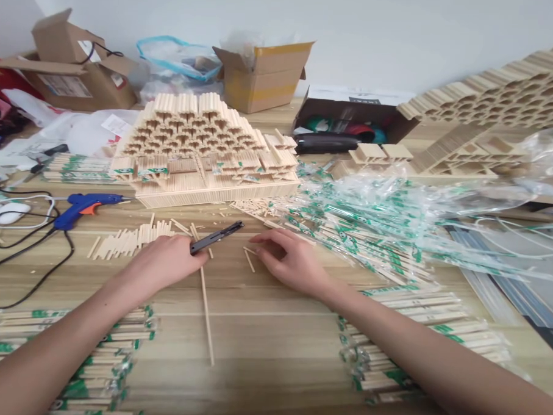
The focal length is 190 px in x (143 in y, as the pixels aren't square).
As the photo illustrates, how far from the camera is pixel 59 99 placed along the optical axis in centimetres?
52.7

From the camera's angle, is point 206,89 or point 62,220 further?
point 206,89

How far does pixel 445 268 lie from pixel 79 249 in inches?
26.73

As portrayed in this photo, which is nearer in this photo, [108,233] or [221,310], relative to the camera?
[221,310]

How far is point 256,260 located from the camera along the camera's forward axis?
0.353m

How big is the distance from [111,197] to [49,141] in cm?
41.9

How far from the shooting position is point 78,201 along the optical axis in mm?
327

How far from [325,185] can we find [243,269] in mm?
302

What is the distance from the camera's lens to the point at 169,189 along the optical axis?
344mm

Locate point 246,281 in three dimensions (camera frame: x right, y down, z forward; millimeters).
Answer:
(-51, 163, 323)

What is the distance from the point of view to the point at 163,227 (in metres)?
0.351

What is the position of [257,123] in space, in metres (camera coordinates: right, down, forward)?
(-0.074, -0.411, 0.710)

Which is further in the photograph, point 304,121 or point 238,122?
point 304,121

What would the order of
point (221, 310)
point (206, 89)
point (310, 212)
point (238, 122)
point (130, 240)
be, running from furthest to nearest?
1. point (206, 89)
2. point (310, 212)
3. point (130, 240)
4. point (221, 310)
5. point (238, 122)

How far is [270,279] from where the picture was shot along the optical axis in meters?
0.338

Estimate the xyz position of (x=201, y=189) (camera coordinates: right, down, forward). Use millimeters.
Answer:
(-149, -48, 362)

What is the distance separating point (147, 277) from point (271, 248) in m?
0.202

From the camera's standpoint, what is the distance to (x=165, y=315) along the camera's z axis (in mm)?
262

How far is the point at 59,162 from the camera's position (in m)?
0.366

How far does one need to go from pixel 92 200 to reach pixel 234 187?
30.4cm

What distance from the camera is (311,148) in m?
0.650

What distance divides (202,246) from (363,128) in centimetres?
64.6

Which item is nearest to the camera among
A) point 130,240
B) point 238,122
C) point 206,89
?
point 238,122
